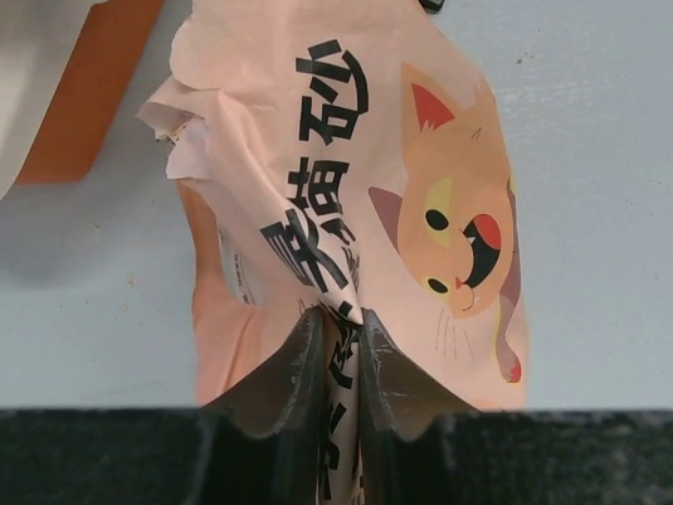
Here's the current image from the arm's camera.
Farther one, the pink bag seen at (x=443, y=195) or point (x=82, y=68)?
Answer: point (x=82, y=68)
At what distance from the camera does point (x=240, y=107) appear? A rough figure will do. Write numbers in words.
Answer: thirteen centimetres
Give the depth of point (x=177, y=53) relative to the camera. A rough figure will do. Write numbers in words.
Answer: twelve centimetres
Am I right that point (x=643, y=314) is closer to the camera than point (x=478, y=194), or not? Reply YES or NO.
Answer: NO
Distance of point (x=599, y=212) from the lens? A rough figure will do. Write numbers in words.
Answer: twenty-seven centimetres
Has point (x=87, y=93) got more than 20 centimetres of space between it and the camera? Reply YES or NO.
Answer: YES
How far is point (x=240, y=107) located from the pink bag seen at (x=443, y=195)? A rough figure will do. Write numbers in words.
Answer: nine centimetres
